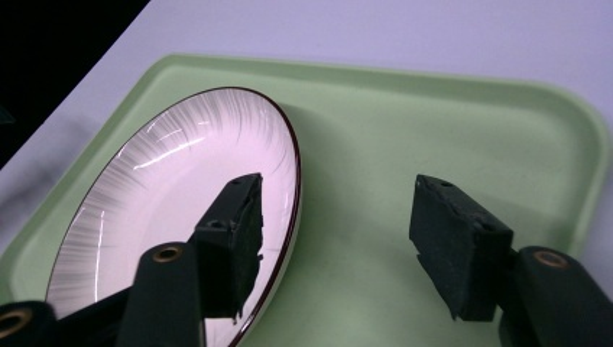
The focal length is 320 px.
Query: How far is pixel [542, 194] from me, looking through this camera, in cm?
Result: 12.2 cm
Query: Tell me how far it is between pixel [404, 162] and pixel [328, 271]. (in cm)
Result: 6.5 cm
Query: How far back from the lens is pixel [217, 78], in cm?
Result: 27.9 cm
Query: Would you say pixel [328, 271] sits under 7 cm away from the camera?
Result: No
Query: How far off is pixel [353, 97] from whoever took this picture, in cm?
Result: 19.1 cm
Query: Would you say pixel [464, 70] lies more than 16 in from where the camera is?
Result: No
